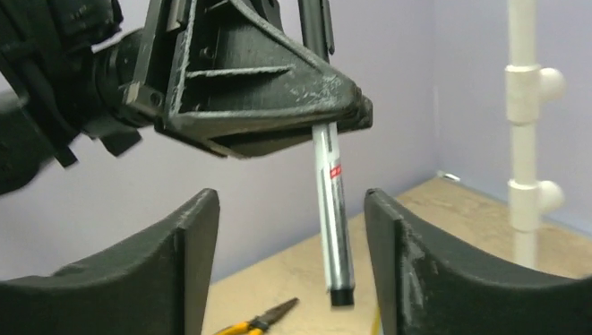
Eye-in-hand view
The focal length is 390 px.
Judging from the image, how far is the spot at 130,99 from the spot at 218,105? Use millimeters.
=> 38
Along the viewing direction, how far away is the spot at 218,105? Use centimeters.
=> 17.9
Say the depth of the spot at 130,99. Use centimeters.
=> 16.8
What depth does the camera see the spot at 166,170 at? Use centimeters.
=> 63.9
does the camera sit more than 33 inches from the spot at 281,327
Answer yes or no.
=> no
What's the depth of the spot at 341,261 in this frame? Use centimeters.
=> 14.6
